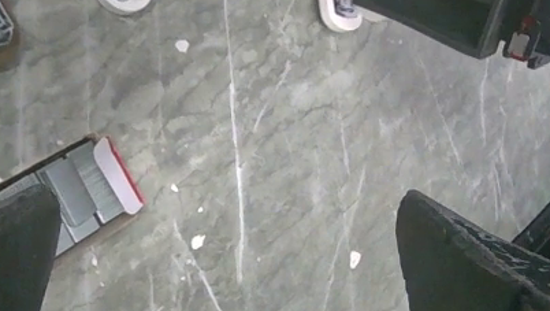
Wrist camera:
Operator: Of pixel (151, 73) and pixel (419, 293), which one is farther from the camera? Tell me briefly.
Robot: Farther: pixel (151, 73)
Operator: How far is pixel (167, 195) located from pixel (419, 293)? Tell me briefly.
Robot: Estimated: 16.9 centimeters.
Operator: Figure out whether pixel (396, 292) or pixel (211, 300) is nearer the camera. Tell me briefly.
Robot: Pixel (211, 300), it seems.
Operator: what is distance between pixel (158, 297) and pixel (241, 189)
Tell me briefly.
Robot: Roughly 6.8 centimeters in a straight line.
